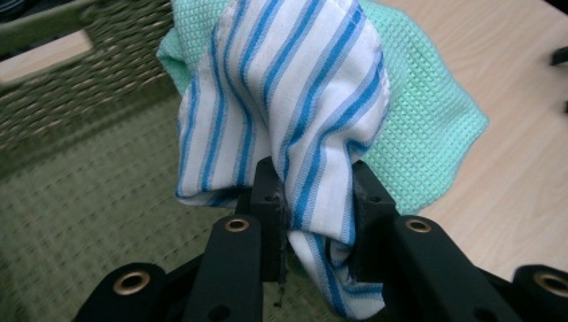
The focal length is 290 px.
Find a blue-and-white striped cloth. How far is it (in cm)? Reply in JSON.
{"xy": [284, 99], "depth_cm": 8.4}
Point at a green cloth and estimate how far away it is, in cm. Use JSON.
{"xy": [437, 121], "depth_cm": 10.3}
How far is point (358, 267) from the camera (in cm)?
8.1
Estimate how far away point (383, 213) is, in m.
0.077
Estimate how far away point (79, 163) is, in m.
0.299
